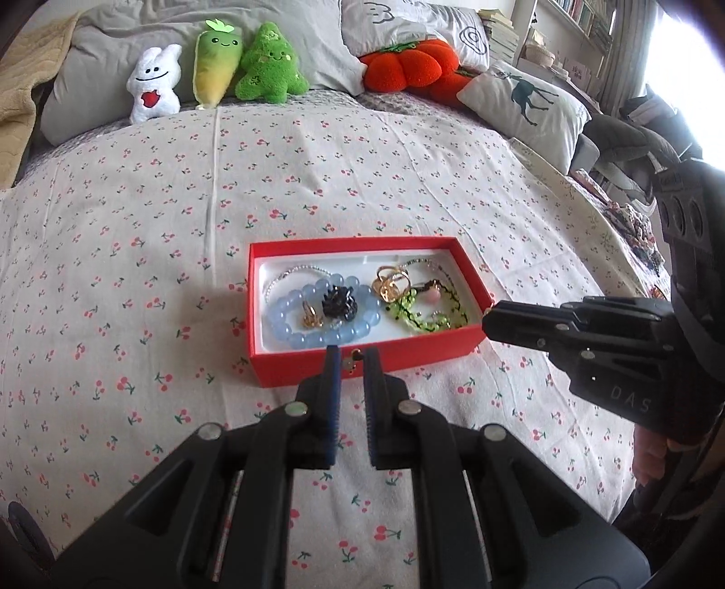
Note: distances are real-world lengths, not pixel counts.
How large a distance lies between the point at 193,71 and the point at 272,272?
1.749 feet

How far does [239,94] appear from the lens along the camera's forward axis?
1.456ft

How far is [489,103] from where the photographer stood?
60.6 centimetres

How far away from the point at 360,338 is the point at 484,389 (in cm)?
12.2

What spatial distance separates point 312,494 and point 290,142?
39.8 cm

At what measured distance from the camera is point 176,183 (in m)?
0.287

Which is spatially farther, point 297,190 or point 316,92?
point 316,92

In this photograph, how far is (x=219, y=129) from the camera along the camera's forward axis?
33.1 cm

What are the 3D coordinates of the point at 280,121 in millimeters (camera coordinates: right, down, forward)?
(-107, -250, 362)

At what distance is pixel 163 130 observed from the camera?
30.1cm

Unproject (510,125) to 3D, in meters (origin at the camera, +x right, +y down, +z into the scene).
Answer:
(0.454, -0.455, 0.599)

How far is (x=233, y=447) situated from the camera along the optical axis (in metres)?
0.066

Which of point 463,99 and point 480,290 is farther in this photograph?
point 463,99

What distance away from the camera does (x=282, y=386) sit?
18.7 centimetres

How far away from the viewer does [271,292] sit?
196 millimetres

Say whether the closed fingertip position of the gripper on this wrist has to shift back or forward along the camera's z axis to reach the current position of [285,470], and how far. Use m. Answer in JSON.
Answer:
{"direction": "back", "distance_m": 0.074}

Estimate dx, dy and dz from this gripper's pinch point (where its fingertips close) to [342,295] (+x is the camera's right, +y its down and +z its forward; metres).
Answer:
(-0.006, -0.028, 0.062)

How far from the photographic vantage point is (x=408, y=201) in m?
0.355

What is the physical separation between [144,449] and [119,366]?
0.227 feet

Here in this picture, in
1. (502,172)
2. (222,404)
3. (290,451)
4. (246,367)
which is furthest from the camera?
(502,172)

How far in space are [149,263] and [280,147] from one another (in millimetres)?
233

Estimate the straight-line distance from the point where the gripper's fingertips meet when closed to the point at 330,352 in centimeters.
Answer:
1.8

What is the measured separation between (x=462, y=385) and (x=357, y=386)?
89 mm

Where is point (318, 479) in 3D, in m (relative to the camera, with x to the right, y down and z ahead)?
(-0.021, 0.128, 0.151)

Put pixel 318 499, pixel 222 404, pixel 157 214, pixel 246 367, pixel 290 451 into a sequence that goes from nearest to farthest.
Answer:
pixel 290 451
pixel 318 499
pixel 222 404
pixel 246 367
pixel 157 214

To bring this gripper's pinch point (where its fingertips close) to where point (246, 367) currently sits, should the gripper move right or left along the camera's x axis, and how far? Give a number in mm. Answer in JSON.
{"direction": "left", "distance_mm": 77}

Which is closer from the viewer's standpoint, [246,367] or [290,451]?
[290,451]
